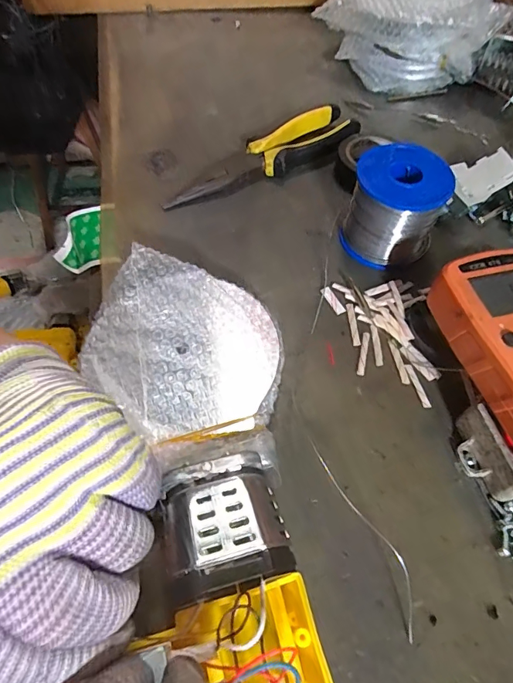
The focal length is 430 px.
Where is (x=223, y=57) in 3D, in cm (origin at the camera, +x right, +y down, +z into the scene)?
(-3.5, -30.6, 46.7)

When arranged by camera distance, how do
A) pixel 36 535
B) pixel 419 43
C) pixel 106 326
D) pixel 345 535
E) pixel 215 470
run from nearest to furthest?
pixel 36 535, pixel 215 470, pixel 345 535, pixel 106 326, pixel 419 43

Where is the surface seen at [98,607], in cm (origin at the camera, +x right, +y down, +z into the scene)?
(-5.0, 8.4, 13.7)

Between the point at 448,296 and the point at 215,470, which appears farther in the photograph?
the point at 448,296

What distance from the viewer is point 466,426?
0.862 ft

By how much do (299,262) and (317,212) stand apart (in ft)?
0.168

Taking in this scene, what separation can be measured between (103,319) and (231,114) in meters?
0.278

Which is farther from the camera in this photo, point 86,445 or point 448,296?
point 448,296

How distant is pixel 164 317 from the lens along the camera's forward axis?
27.6 centimetres

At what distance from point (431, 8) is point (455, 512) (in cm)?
45.0

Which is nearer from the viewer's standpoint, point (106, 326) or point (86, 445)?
point (86, 445)

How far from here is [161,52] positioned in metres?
0.442

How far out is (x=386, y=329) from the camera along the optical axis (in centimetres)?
30.6

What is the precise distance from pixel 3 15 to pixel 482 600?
742 mm

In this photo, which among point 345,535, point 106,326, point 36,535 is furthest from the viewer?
point 106,326

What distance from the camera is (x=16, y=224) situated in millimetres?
1315

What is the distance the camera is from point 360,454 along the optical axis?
263 mm

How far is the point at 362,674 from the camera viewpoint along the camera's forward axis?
8.15 inches

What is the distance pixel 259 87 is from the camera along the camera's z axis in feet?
1.479

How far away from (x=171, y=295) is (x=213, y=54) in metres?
0.336

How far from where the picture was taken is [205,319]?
0.274 m

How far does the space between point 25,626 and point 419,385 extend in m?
0.241

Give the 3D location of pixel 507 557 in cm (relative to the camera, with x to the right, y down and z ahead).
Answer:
(13.6, 11.7, 23.5)
